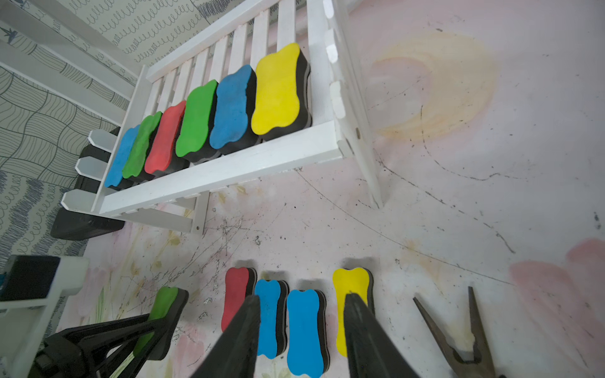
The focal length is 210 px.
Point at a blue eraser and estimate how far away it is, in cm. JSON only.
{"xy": [307, 352], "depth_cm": 20.7}
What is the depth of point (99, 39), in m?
0.266
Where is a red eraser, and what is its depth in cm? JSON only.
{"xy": [158, 160], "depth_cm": 19.1}
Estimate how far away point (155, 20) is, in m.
0.510
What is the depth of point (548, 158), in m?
0.188
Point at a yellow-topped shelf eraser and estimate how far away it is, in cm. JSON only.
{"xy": [282, 116], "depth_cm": 13.9}
